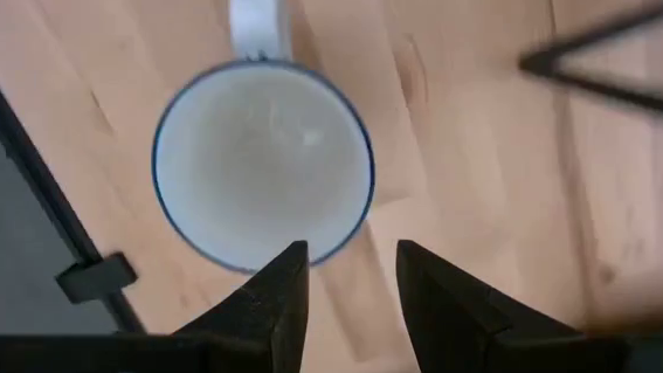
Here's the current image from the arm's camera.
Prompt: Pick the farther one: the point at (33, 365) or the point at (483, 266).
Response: I think the point at (483, 266).

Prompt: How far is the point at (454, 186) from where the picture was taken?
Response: It's 255 mm away.

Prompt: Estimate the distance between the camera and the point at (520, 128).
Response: It's about 242 mm away.

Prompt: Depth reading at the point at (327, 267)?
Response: Roughly 278 mm.

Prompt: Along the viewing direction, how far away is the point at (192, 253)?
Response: Approximately 275 mm.

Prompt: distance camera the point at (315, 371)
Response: It's roughly 311 mm from the lens.

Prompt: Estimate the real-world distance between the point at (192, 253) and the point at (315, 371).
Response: I get 141 mm.

